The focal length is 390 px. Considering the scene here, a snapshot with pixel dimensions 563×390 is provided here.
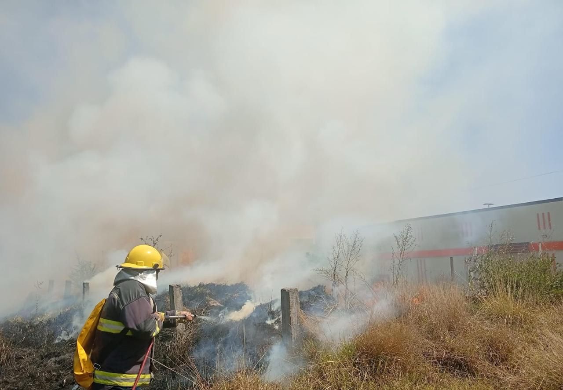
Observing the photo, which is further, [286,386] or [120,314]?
[286,386]

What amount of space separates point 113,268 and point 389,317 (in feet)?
43.6

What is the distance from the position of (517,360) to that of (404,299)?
164 centimetres

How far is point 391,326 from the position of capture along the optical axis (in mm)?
4809

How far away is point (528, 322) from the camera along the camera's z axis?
5.70 metres

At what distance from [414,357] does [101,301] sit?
3453 millimetres

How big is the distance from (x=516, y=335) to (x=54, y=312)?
1231 cm

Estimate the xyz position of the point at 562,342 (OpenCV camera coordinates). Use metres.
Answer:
(3.10, 1.63, 4.31)

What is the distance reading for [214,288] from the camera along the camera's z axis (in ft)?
36.8

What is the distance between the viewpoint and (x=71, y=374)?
586 cm

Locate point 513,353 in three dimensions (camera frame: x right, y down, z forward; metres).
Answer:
(2.82, 1.92, 4.74)

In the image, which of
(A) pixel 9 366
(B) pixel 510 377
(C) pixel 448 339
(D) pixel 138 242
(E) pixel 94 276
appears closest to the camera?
(B) pixel 510 377

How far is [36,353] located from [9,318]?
6.31 m

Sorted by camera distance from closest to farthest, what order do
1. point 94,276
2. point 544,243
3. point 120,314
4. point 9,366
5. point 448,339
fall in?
point 120,314 < point 448,339 < point 9,366 < point 544,243 < point 94,276

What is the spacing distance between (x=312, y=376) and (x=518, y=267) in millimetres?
5011

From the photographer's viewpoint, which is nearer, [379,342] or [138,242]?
[379,342]

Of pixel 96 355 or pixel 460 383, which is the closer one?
pixel 96 355

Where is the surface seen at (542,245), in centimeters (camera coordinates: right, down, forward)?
(749, 145, 1122)

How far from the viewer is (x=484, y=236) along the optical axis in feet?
44.3

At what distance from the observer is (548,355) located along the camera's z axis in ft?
13.8

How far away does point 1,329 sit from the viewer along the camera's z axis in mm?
8953

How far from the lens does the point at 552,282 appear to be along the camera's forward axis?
710cm

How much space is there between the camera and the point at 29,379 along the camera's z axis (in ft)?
19.1
